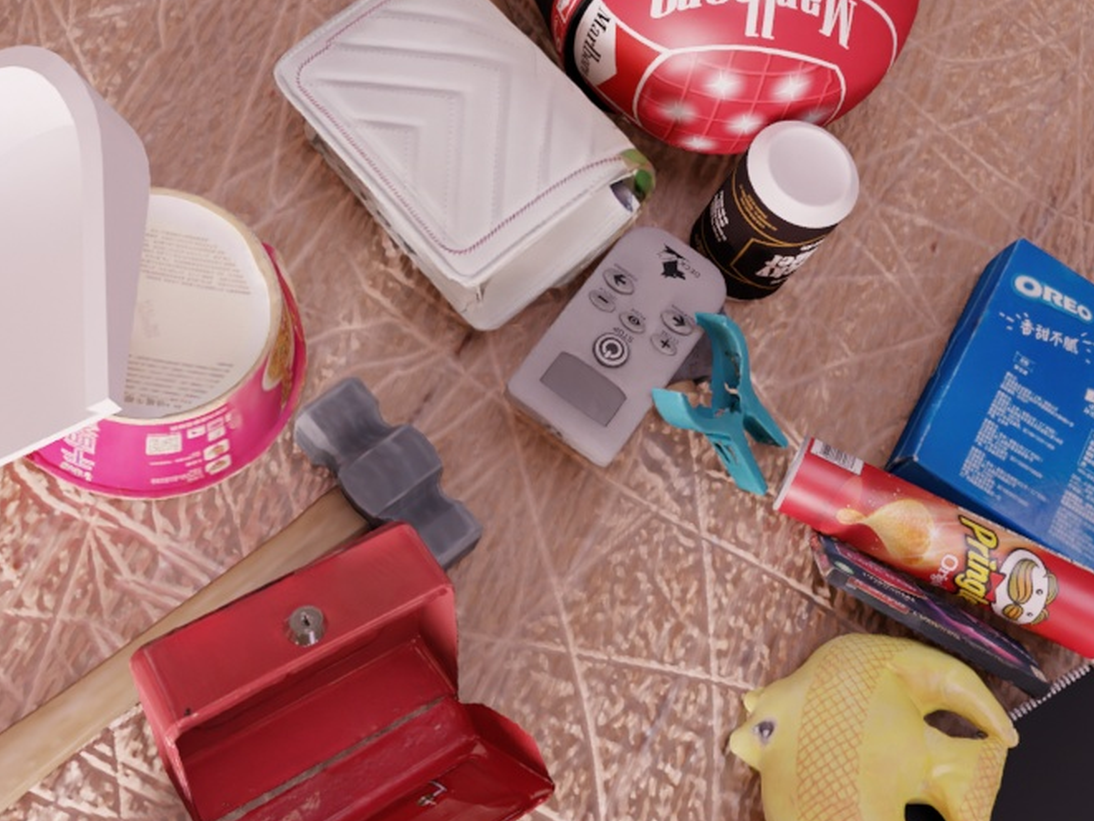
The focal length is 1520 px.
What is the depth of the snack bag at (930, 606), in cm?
91.1
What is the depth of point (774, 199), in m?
0.914
